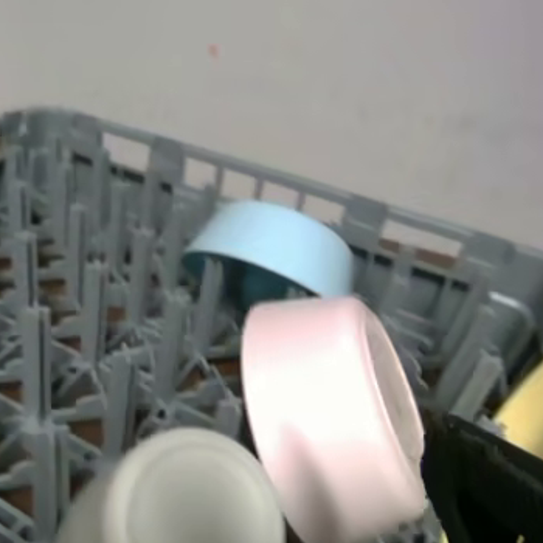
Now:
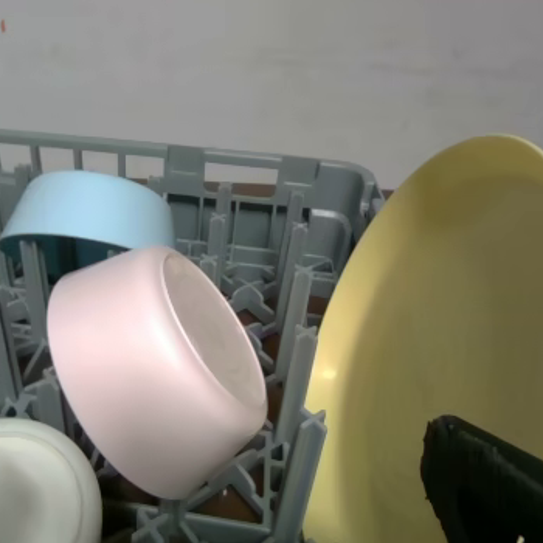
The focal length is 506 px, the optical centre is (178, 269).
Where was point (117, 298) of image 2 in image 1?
[317, 344]
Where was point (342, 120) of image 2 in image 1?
[536, 202]
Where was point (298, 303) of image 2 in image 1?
[476, 390]
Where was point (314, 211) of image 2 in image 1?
[493, 295]
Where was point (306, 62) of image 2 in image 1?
[511, 135]
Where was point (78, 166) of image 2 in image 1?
[257, 196]
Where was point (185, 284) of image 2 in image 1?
[378, 346]
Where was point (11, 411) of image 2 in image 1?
[161, 413]
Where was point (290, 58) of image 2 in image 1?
[494, 128]
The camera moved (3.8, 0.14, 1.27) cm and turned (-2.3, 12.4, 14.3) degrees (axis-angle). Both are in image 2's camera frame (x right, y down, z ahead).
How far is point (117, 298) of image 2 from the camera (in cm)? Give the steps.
In image 1: (317, 344)
Lens distortion: small
Without the rotation = (317, 344) rotated by (2.3, -12.4, -14.3) degrees = (216, 299)
Parallax in x = 216 − 117 = 99 px
Pixels from centre = 216 − 178 = 38 px
Depth = (focal length × move right − pixels from centre × move ahead) ÷ parallax = (506 × 3.8 − 38 × 1.27) ÷ 99 = (1922.8 − 48.26) ÷ 99 = 1874.54 ÷ 99 = 18.9 cm
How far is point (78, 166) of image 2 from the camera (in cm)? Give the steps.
In image 1: (257, 196)
Lens distortion: small
Without the rotation = (257, 196) rotated by (2.3, -12.4, -14.3) degrees = (125, 172)
Parallax in x = 125 − 78 = 47 px
Pixels from centre = 125 − 178 = -53 px
Depth = (focal length × move right − pixels from centre × move ahead) ÷ parallax = (506 × 3.8 − (-53) × 1.27) ÷ 47 = (1922.8 − (-67.31)) ÷ 47 = 1990.11 ÷ 47 = 42.3 cm
